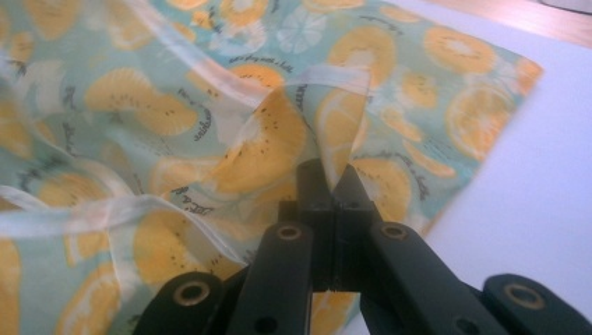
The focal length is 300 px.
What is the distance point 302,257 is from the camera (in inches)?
2.53

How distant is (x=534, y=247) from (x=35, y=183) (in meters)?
0.259

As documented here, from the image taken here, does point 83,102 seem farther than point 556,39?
No

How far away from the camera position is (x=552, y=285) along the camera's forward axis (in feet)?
0.454

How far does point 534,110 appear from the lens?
0.195 meters

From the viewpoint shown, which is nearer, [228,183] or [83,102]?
[228,183]

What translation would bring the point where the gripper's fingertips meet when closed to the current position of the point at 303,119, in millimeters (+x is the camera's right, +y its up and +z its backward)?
(-6, 25, -3)

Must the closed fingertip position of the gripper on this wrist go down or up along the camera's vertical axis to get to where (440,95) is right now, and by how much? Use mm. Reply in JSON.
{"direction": "up", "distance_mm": 48}

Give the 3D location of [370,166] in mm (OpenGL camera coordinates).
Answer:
(37, 0, -151)

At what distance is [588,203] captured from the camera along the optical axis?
0.529 feet

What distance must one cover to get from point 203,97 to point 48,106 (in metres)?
0.093

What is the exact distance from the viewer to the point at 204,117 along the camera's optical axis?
0.169 m

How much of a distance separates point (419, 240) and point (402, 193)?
8.2 cm

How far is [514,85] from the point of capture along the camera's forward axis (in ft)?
0.586

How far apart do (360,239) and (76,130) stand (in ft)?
0.585

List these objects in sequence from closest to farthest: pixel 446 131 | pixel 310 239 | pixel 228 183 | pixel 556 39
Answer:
pixel 310 239 → pixel 228 183 → pixel 446 131 → pixel 556 39

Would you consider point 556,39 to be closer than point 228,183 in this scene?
No

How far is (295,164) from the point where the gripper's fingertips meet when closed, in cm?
1.3

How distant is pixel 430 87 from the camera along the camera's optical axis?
17.8cm

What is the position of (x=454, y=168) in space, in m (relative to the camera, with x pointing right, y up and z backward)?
(0.085, -0.001, -0.161)

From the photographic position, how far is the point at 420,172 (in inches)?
6.11

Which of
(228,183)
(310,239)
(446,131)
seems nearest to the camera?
(310,239)

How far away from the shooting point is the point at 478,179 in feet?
0.543

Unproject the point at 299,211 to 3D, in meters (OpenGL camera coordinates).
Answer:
(0.001, -0.012, -0.080)

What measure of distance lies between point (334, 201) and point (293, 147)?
4.1 centimetres

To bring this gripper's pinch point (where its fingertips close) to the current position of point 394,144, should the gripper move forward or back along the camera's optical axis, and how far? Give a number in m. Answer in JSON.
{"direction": "forward", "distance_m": 0.047}
